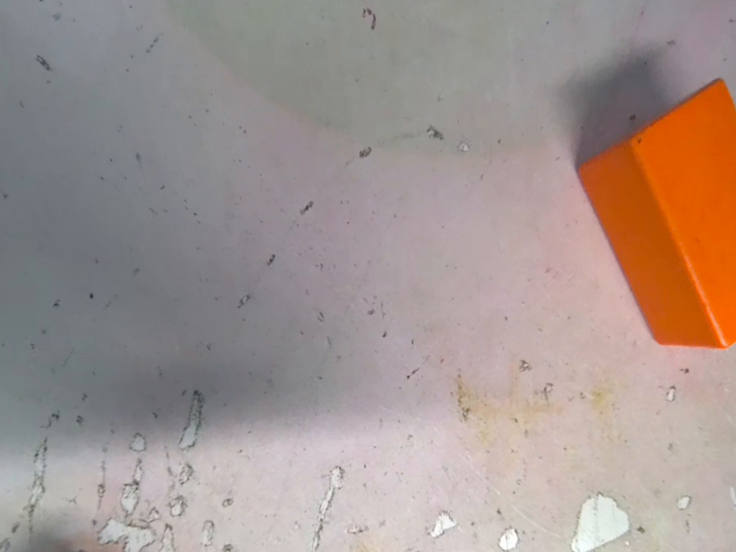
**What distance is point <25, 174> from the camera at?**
Around 0.157 metres

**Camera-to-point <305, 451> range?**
Around 0.160 metres

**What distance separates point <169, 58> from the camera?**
Around 0.163 metres

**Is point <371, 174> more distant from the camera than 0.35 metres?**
No

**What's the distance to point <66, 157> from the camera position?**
Around 0.159 metres

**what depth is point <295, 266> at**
Around 0.163 metres

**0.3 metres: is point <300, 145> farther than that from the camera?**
No

